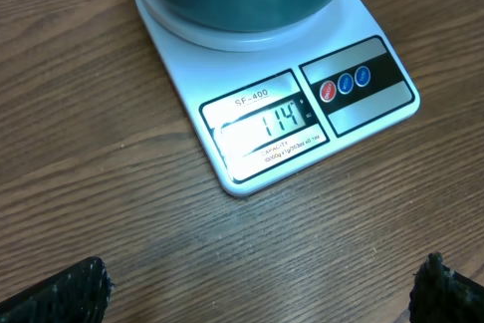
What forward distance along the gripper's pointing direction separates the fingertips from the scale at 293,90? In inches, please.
Around 5.6 inches to go.
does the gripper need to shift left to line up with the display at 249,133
Yes
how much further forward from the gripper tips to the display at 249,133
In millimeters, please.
120 millimeters along the approach axis.
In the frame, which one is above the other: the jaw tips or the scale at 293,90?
The scale at 293,90 appears above the jaw tips in the frame.
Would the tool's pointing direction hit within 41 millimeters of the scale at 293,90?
Yes
